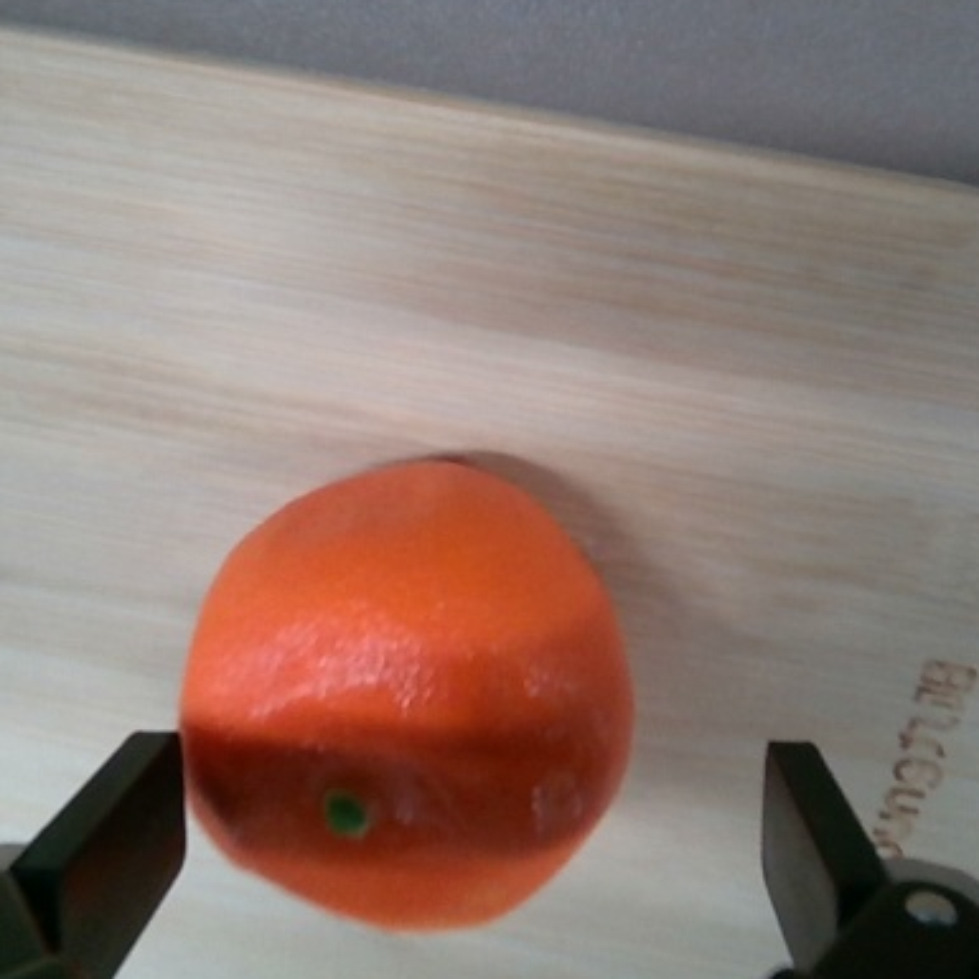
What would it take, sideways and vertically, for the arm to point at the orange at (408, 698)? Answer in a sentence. To center the orange at (408, 698) on the tool axis, the gripper moves 0.008 m left and 0.026 m up.
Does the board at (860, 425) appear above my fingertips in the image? Yes.
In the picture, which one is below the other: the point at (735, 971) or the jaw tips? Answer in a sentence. The point at (735, 971) appears below the jaw tips in the picture.
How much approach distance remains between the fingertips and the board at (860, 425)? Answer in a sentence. Only counting the approach direction, the board at (860, 425) is forward of the fingertip plane by 0.014 m.
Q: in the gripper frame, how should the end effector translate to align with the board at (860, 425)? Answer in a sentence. In its own frame, the gripper should go toward the board at (860, 425) by 0.067 m right and 0.061 m up.
